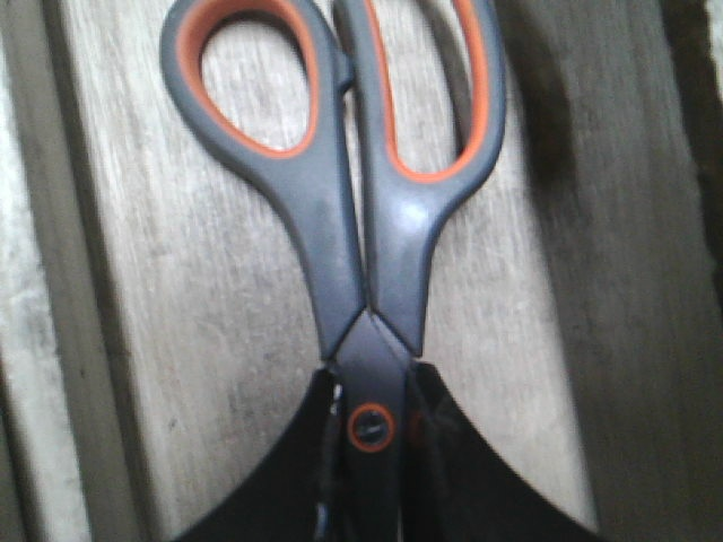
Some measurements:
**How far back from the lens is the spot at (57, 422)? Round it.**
4 inches.

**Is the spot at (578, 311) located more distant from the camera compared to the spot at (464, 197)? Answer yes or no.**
Yes.

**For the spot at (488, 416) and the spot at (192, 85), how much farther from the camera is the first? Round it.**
1 inch.

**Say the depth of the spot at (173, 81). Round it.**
5 inches.

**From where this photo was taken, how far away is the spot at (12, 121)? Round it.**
4 inches.

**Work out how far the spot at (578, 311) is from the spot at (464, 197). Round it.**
2 inches.

